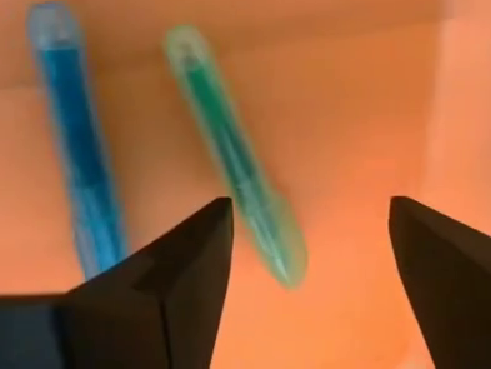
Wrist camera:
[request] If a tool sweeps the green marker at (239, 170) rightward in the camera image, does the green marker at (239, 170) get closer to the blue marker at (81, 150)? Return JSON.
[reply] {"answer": "no"}
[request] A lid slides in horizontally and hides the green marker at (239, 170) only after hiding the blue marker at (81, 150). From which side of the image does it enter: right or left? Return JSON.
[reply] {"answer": "left"}
